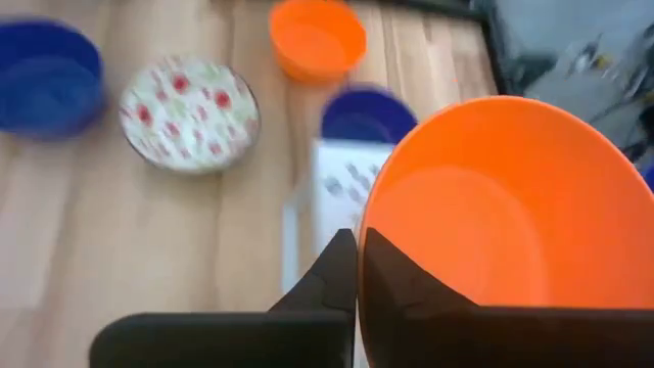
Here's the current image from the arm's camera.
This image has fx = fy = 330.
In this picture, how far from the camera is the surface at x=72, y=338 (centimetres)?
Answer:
approx. 27.0 centimetres
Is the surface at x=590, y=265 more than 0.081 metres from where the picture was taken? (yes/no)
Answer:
yes
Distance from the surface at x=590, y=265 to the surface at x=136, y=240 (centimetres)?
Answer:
approx. 33.2 centimetres
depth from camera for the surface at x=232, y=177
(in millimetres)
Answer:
approx. 349 millimetres
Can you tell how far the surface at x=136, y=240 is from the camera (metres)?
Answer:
approx. 0.307 metres
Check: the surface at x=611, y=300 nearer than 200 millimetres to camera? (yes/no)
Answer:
yes
